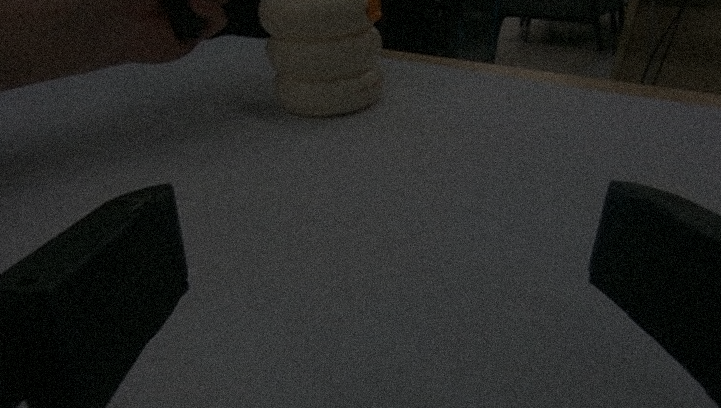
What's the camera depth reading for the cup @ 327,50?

Roughly 33.1 centimetres

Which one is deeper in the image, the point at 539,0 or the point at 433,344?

The point at 539,0

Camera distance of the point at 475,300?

Roughly 18.1 centimetres

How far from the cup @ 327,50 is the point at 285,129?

Roughly 7.3 centimetres

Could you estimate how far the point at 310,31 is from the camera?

Roughly 32.1 centimetres

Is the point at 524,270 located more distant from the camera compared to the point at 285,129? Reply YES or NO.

NO

